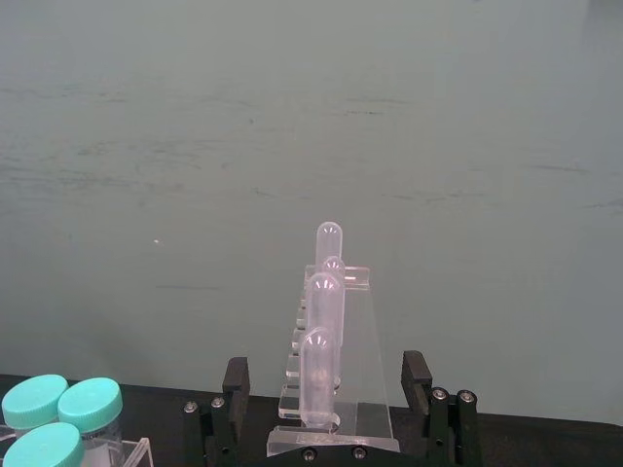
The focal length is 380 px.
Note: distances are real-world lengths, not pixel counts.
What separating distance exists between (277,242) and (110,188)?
287 millimetres

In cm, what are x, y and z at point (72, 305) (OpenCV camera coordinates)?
(-44.1, 13.3, 70.7)

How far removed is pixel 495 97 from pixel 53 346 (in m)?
0.895

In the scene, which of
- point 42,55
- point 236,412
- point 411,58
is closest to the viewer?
point 236,412

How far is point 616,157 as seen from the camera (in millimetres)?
547

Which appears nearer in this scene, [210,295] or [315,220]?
[315,220]

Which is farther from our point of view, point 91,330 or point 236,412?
point 91,330

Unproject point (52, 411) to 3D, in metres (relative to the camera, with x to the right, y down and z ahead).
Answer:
(-0.154, 0.106, 0.227)

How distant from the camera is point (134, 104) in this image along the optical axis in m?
0.569

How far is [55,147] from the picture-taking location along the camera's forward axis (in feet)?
1.983

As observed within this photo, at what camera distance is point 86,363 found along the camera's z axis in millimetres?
757

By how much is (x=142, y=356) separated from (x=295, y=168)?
48.1cm

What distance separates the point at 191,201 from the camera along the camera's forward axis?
24.33 inches

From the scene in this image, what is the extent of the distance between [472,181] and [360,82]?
220 millimetres

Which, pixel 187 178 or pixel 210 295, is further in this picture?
pixel 210 295

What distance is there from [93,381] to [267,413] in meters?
0.188

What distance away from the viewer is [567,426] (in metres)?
0.364

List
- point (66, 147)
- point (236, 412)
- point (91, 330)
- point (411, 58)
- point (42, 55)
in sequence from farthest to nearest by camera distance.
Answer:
point (91, 330)
point (66, 147)
point (42, 55)
point (411, 58)
point (236, 412)

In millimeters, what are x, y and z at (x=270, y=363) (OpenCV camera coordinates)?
(-75, 246, 729)

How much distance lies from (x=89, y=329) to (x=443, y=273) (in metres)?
0.656

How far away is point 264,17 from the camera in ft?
1.679

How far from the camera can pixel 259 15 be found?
51.2 centimetres

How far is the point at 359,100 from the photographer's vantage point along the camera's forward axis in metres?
0.539
